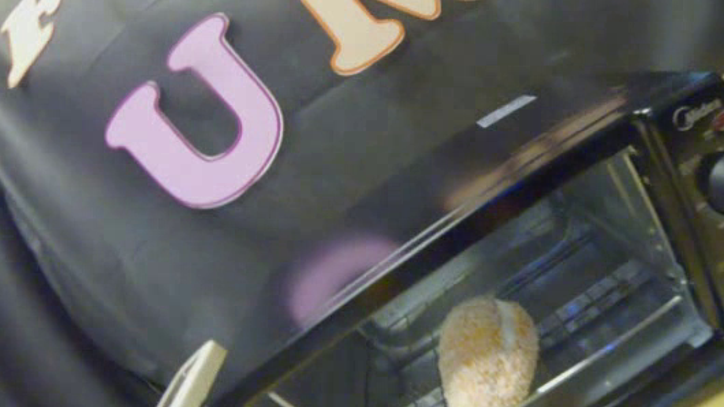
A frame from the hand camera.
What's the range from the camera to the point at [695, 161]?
159mm
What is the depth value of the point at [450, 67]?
640mm
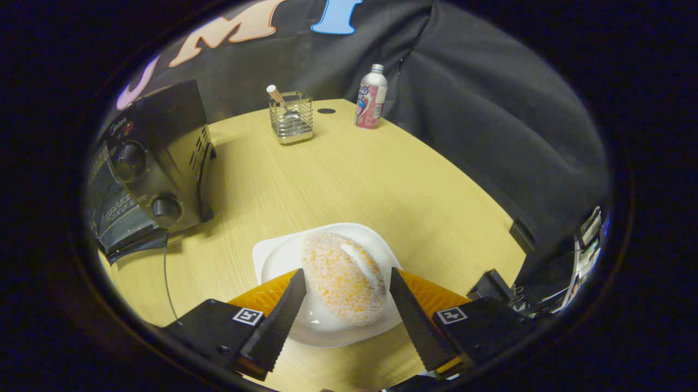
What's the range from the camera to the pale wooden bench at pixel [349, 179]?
281mm
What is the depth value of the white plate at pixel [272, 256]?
163mm
